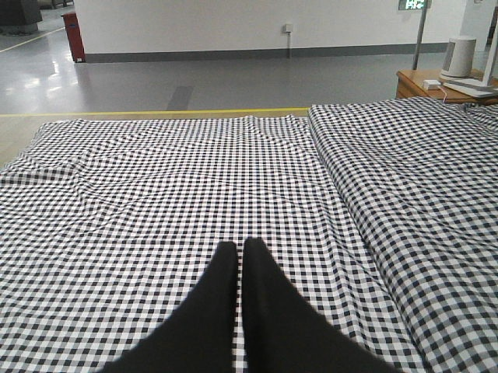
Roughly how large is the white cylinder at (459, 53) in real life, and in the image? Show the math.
Actual size ≈ 18.5 cm
Opposite edges: (454, 77), (464, 36)
Size in pixels = sqrt((464 - 454)^2 + (77 - 36)^2) = 42 px
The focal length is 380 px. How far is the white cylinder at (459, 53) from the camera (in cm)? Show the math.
Distance from the camera = focal length * actual size / size in pixels = 380 * 18.5 / 42 = 167.4 cm
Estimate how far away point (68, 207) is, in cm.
96.8
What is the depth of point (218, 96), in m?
3.445
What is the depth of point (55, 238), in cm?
85.7
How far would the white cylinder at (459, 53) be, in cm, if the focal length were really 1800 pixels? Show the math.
Distance from the camera = focal length * actual size / size in pixels = 1800 * 18.5 / 42 = 792.9 cm
